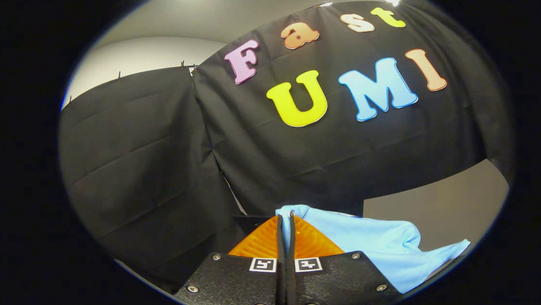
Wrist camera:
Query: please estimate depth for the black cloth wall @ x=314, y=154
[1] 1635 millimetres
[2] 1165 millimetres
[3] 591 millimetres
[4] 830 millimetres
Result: 4
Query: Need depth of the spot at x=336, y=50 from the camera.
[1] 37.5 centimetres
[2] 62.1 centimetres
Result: 2
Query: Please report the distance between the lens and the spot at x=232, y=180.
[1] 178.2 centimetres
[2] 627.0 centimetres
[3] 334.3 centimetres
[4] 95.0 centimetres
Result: 4
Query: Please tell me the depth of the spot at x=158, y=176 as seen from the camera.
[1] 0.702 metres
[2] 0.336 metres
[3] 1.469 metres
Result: 1
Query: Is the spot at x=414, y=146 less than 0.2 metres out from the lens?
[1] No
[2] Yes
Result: 1
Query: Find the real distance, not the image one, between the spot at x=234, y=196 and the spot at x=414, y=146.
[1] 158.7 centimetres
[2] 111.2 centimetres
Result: 2
